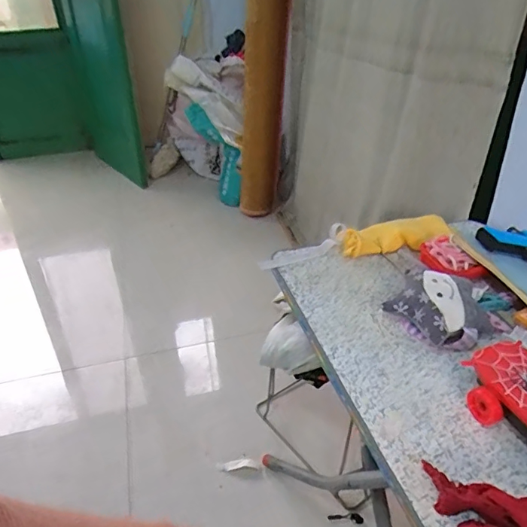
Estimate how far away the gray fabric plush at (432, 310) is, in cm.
61.6
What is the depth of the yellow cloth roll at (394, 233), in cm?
76.9
